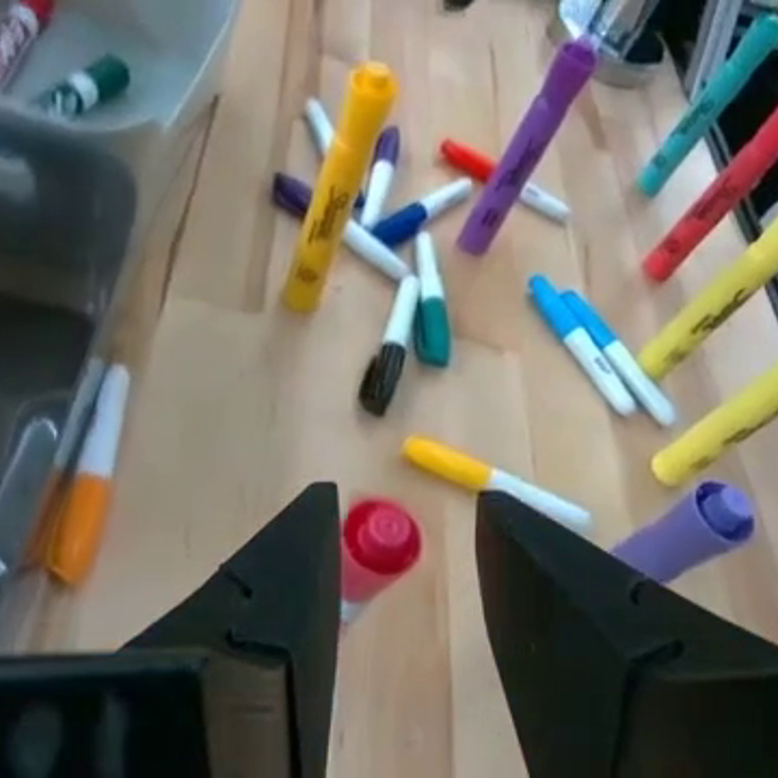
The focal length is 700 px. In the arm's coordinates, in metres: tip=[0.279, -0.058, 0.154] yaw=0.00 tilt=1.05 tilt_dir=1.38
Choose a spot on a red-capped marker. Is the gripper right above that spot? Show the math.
Red-capped marker: pixel (372, 547)
Where the gripper would land: (240, 738)
Offset right in the picture ≈ 0.005 m
Offset up in the picture ≈ 0.012 m
Picture right, in the arm's axes = (cos(yaw), sin(yaw)) = (cos(0.00), sin(0.00)) = (1.000, 0.000)
Picture up, in the arm's axes = (-sin(yaw), cos(yaw)) = (0.000, 1.000)
Move = offset right * picture right + offset up * picture up = 0.005 * (1.000, 0.000) + 0.012 * (0.000, 1.000) = (0.005, 0.012) m
Goal = tip + move = (0.279, -0.058) + (0.005, 0.012) = (0.284, -0.046) m
Distance to move = sqrt(0.005^2 + 0.012^2) = 0.013 m
Lined up (within 0.02 m)? 0.013 < 0.02, so yes
